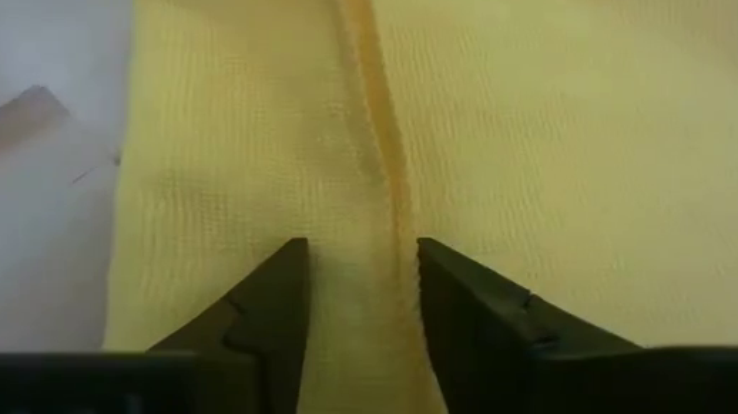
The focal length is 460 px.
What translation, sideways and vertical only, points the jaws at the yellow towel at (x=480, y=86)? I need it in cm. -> Slide 3.7 centimeters right and 3.2 centimeters up.
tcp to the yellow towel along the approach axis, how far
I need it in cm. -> About 4.0 centimeters, forward only.
